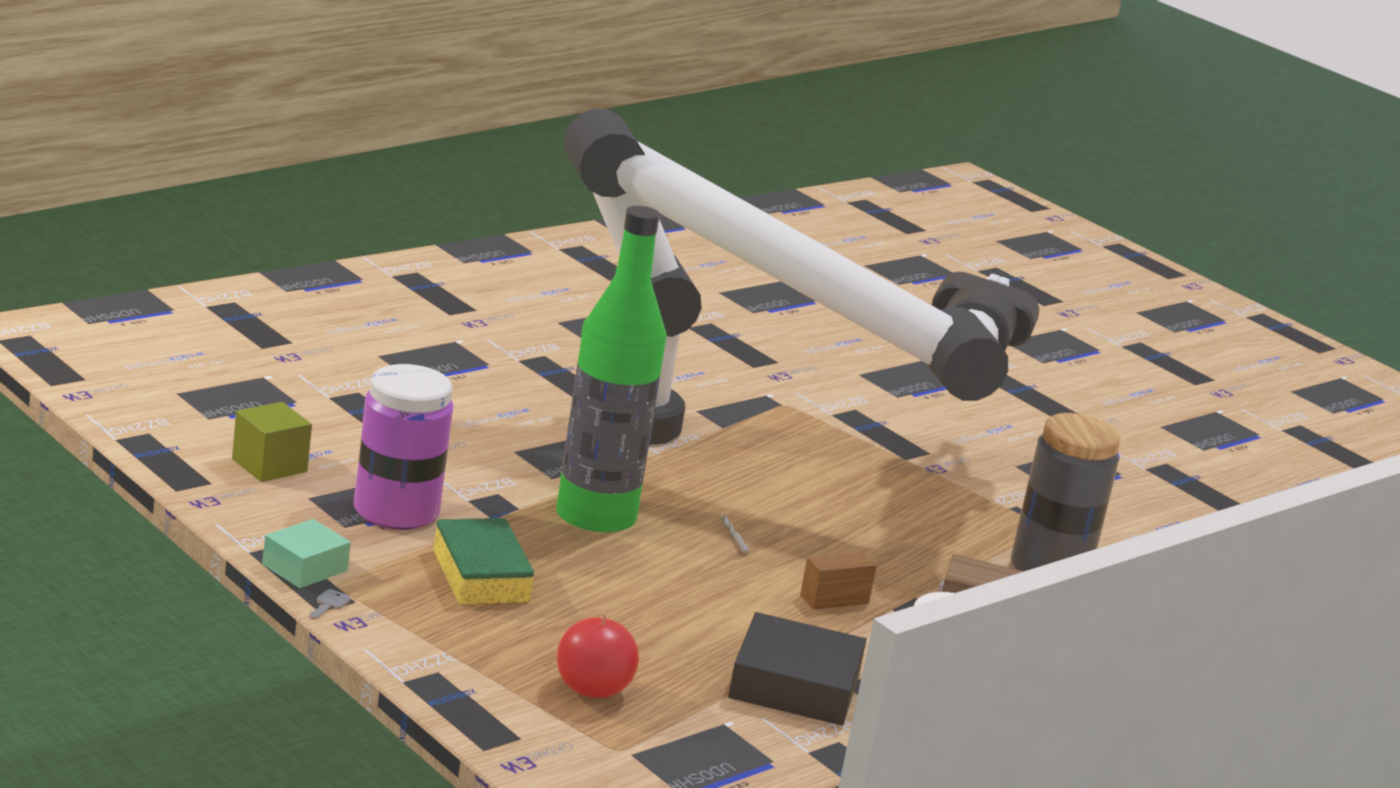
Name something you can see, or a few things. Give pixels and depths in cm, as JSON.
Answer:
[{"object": "jar", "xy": [404, 447], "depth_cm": 224.3}, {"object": "bottle", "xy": [615, 390], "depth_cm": 227.9}]

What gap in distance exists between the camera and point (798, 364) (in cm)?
276.2

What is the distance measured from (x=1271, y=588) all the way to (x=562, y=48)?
12.565 ft

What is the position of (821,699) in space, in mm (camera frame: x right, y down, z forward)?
(99, 250, 2090)

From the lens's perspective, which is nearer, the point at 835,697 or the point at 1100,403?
the point at 835,697

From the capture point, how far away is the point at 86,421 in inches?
93.77

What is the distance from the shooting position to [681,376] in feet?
8.809

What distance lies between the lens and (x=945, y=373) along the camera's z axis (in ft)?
7.554

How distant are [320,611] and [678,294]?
20.63 inches

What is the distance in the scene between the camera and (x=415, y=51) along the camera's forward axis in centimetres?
518.9

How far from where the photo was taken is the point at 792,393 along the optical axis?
2689mm

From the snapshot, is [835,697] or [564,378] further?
[564,378]

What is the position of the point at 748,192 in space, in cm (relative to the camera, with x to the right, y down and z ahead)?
(10.1, -42.0, 532.9)

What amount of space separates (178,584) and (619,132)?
1.409 meters

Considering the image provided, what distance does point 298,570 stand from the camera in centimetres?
216.0

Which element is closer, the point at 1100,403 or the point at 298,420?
the point at 298,420

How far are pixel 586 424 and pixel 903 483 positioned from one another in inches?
15.21

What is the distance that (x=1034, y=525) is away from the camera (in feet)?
7.745
